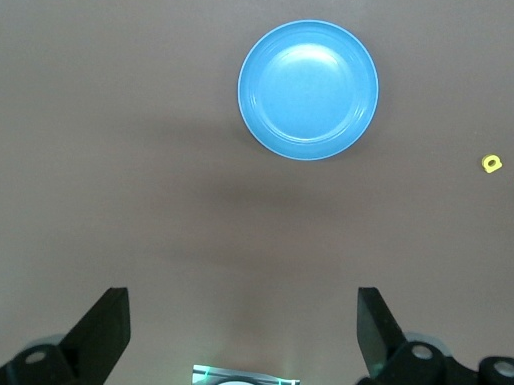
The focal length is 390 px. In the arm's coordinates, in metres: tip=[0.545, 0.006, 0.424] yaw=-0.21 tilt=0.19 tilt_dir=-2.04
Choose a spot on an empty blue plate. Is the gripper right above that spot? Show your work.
Empty blue plate: at (309, 90)
Going straight down, the gripper lands at: (275, 113)
Error right in the picture ≈ 0.049 m
Error up in the picture ≈ 0.032 m
Picture right, in the arm's axes = (cos(yaw), sin(yaw)) = (cos(-0.21), sin(-0.21)) = (0.978, -0.208)
Picture up, in the arm's axes = (-sin(yaw), cos(yaw)) = (0.208, 0.978)
Move = error right · picture right + error up · picture up = 0.049 · (0.978, -0.208) + 0.032 · (0.208, 0.978) = (0.055, 0.021) m
Goal = tip + move = (0.545, 0.006) + (0.055, 0.021) = (0.600, 0.027) m
Length of the move = √(0.055² + 0.021²) = 0.059 m
Lined up (within 0.02 m)? 0.059 ≥ 0.02, so no
